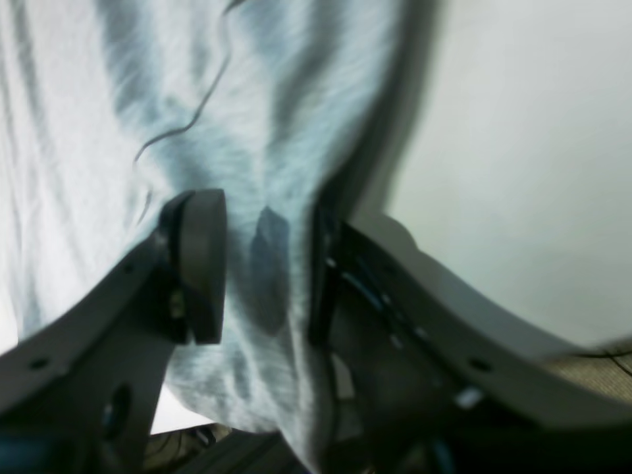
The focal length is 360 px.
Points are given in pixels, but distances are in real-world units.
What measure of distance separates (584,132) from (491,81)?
2.1 cm

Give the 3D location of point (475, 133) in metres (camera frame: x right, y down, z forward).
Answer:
(0.036, -0.023, 0.086)

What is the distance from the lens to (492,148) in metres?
0.08

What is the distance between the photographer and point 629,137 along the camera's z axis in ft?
0.23

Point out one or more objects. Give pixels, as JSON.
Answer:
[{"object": "grey cloth", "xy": [135, 131]}]

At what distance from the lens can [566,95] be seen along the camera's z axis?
0.247ft

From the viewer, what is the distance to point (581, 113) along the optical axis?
0.245 feet

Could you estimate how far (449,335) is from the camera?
65mm

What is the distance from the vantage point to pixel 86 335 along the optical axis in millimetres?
59

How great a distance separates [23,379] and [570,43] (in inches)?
4.35

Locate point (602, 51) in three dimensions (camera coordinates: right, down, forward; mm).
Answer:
(52, -34, 71)

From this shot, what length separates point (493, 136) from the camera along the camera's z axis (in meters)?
0.08

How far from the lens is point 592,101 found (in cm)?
7.3
